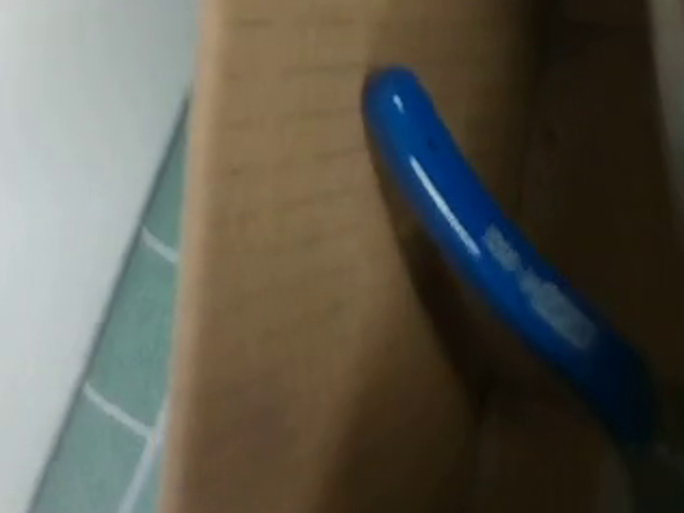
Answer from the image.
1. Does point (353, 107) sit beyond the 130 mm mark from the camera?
yes
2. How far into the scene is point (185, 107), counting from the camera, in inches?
Depth: 13.2 in.
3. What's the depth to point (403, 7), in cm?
I'd estimate 20.4 cm.
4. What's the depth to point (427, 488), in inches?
Its depth is about 10.5 in.
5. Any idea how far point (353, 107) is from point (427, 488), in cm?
Close to 9.9 cm.
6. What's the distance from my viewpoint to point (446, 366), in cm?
25.9 cm.
